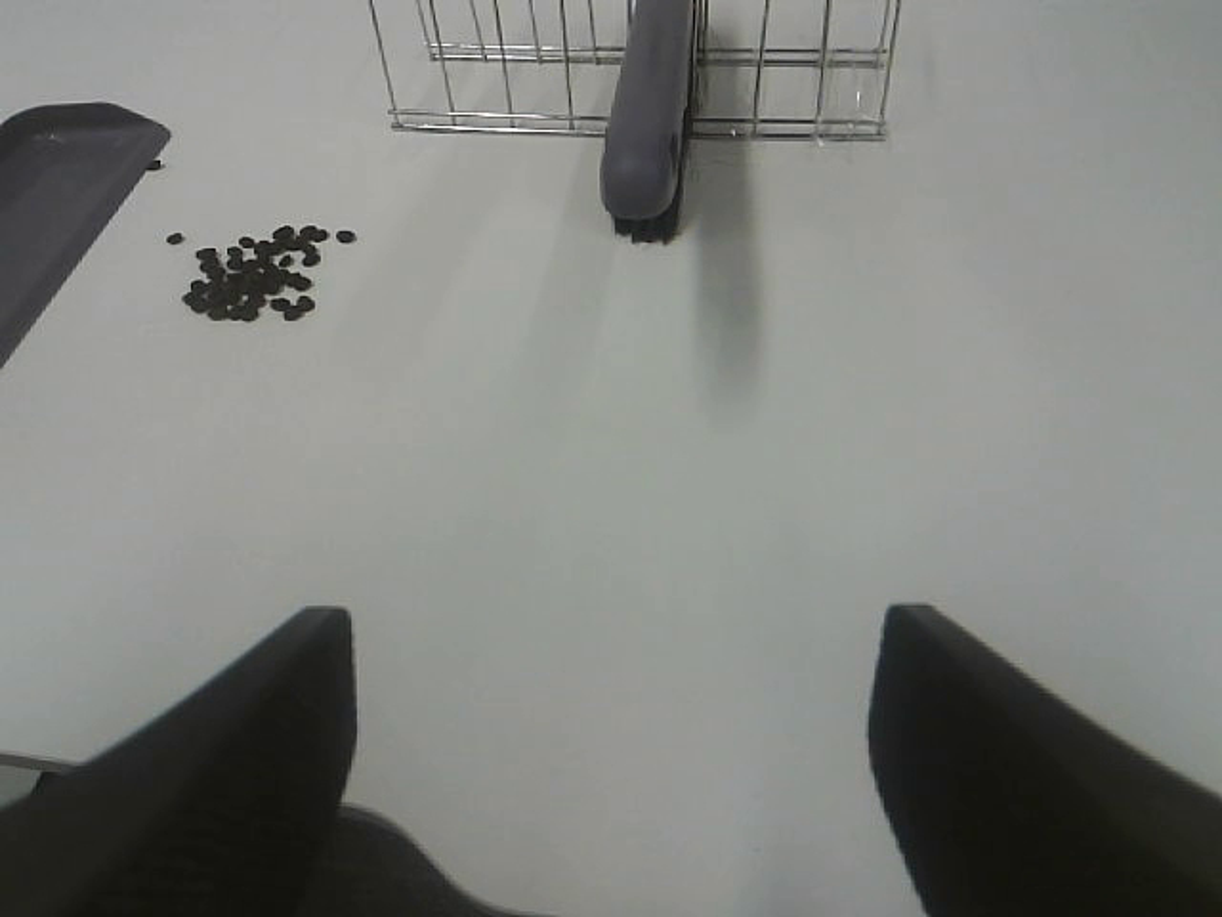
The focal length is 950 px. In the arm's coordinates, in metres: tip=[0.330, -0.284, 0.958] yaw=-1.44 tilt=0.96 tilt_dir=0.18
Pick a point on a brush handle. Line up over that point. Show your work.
Brush handle: at (642, 151)
Spot straight below the gripper: below the picture
Gap right in the picture ≈ 0.008 m
Gap up in the picture ≈ 0.234 m
Picture right, in the arm's axes = (cos(yaw), sin(yaw)) = (cos(-1.44), sin(-1.44)) = (0.130, -0.991)
Picture up, in the arm's axes = (-sin(yaw), cos(yaw)) = (0.991, 0.130)
Move = gap right · picture right + gap up · picture up = 0.008 · (0.130, -0.991) + 0.234 · (0.991, 0.130) = (0.233, 0.022) m
Goal = tip + move = (0.330, -0.284) + (0.233, 0.022) = (0.563, -0.262) m
Length of the move = √(0.233² + 0.022²) = 0.234 m
Already lined up (within 0.02 m)? 0.234 ≥ 0.02, so no
